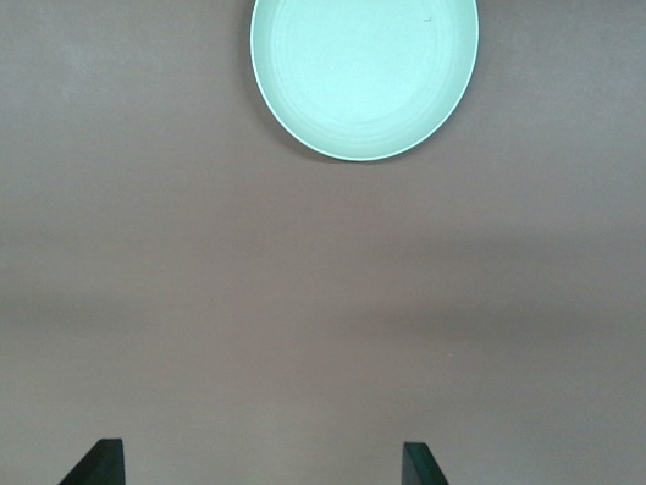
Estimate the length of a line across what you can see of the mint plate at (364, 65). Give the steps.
Real size ≈ 22.3 cm
Edge pixels: (254, 73), (471, 73)
Size in pixels = 471 − 254 = 217 px
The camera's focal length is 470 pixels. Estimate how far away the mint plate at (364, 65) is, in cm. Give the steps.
Distance from the camera = focal length × real size ÷ size in pixels = 470 × 22.3 ÷ 217 = 48.3 cm
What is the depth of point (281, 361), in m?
0.605
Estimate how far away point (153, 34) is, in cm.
48.5
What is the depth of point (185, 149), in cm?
52.2
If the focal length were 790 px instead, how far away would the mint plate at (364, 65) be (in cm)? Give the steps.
Distance from the camera = focal length × real size ÷ size in pixels = 790 × 22.3 ÷ 217 = 81.2 cm
